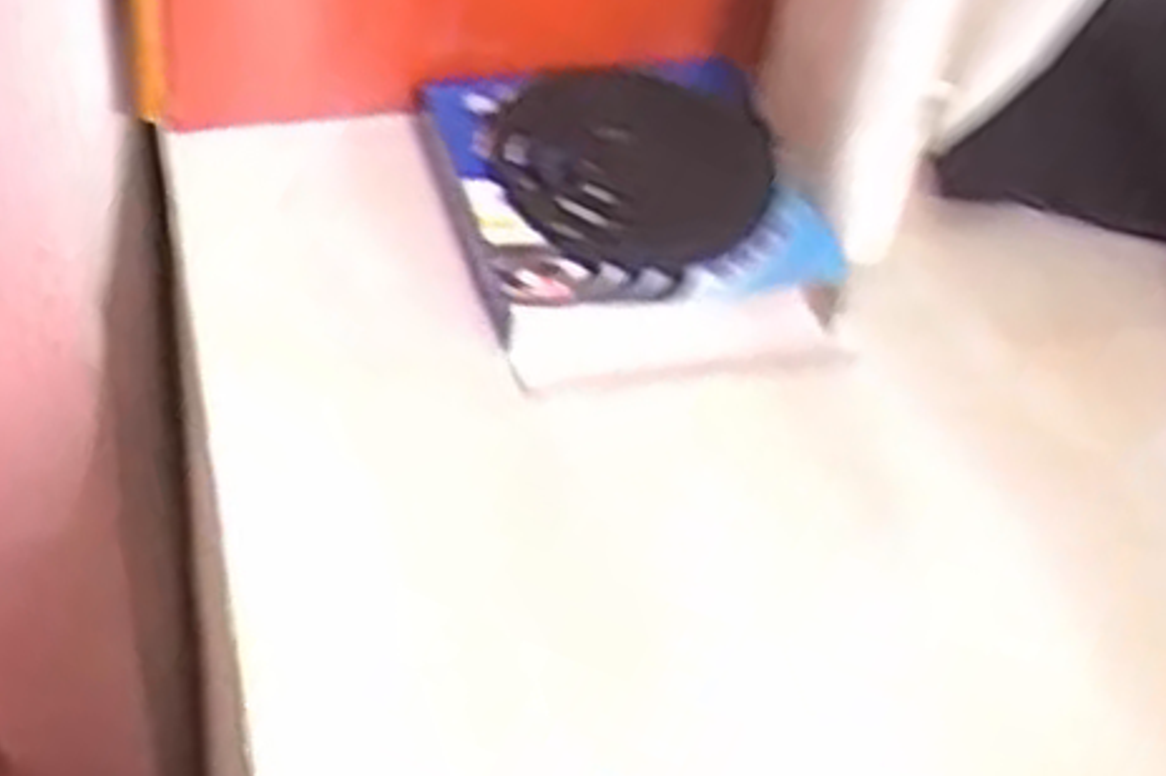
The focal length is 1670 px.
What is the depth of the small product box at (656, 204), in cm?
67.5
